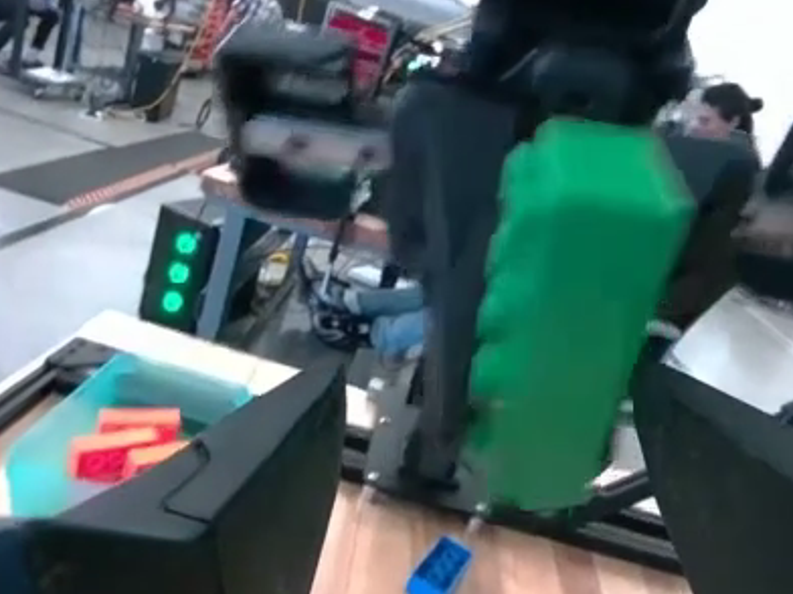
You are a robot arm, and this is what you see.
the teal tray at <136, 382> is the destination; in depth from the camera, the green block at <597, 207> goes farther
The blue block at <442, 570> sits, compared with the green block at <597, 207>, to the left in the photo.
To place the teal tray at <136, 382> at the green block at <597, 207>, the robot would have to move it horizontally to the right in the image.
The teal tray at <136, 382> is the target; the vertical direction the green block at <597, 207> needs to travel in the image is down.
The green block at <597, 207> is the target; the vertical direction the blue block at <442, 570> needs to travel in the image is up.
